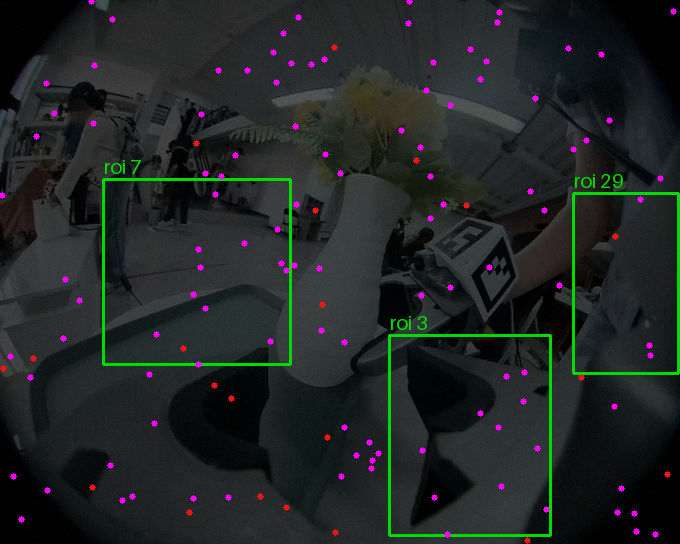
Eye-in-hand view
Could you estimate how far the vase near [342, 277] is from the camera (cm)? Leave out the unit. 13.0
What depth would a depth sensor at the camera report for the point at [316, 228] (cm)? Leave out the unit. 491.3
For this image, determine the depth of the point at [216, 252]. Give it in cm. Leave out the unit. 194.7
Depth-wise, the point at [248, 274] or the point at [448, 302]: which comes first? point at [448, 302]
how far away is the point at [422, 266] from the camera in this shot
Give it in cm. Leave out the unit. 18.1
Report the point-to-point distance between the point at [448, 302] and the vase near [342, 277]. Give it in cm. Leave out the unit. 10.2
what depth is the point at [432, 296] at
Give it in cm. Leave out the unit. 15.1
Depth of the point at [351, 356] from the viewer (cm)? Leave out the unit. 13.2
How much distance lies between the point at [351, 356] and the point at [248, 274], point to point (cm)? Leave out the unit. 198.5
